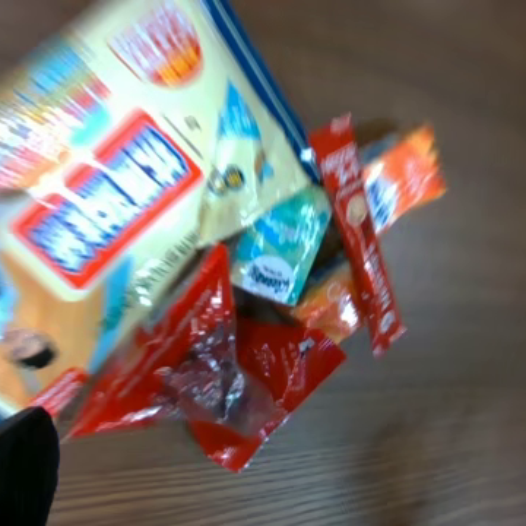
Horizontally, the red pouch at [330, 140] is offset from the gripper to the right.
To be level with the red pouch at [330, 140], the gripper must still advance 8.1 inches.
